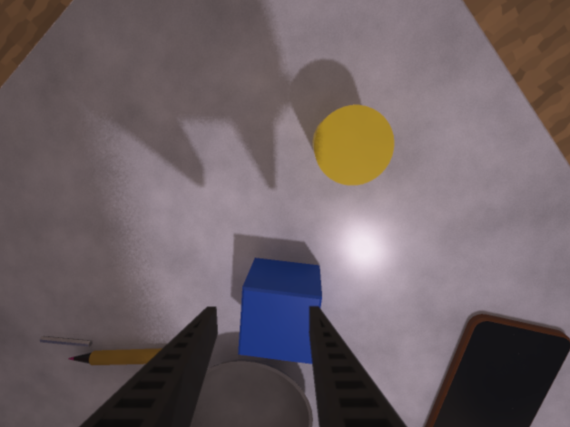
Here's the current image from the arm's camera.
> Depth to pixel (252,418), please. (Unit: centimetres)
28.4 cm.
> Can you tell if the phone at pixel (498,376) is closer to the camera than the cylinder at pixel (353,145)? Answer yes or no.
No.
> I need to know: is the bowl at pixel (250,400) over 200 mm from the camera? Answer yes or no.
Yes.
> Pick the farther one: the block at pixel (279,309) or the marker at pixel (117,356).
The marker.
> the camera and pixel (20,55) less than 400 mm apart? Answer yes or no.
No.
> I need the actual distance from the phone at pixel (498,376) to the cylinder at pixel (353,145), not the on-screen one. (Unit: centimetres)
22.8 cm.
